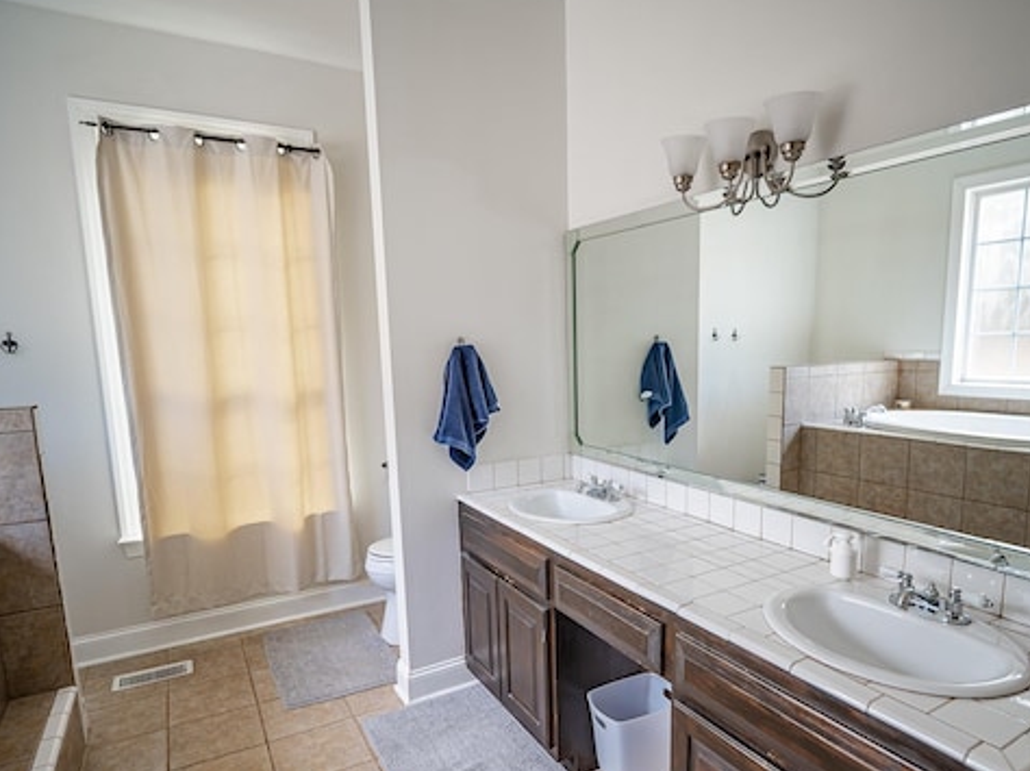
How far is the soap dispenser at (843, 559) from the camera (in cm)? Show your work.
Opposite edges: (843, 531), (842, 580)
Actual size ≈ 12.5 cm
Size in the image = √((843 − 842)² + (580 − 531)²) = 49 px
Focal length ≈ 630 px
Distance from the camera = focal length × actual size / size in the image = 630 × 12.5 / 49 = 160.7 cm
